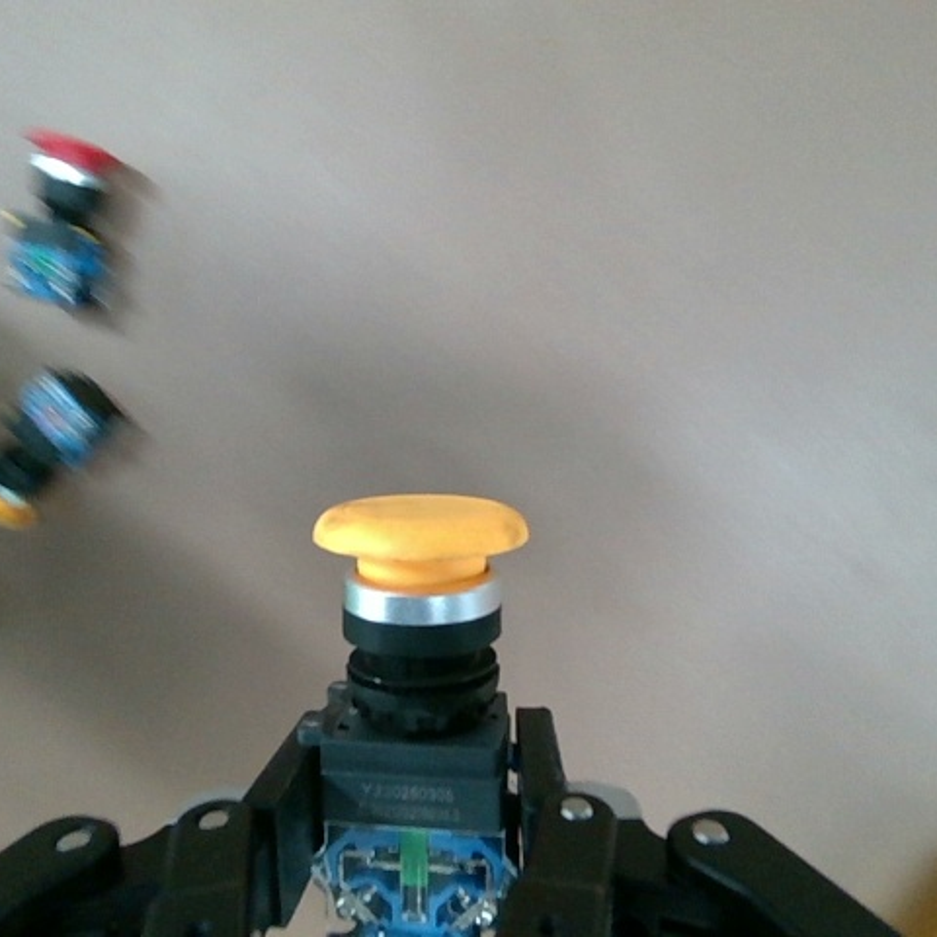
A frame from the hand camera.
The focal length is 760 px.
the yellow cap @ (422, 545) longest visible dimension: 38mm
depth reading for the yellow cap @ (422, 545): 126mm
